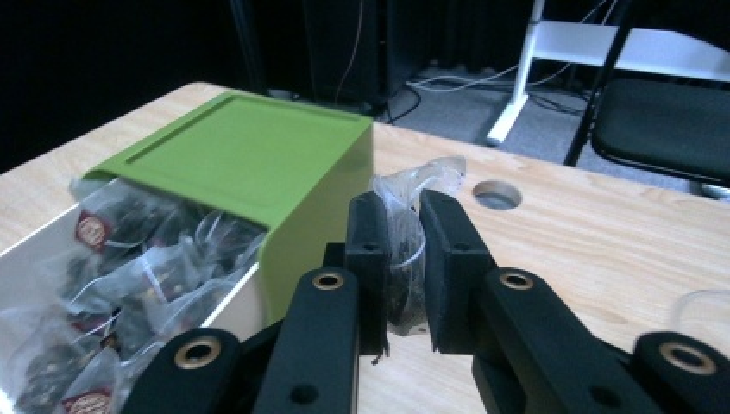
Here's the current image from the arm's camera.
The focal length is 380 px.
pixel of the green-lidded box:
(249, 159)
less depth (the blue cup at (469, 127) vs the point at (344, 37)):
No blue cup in this image
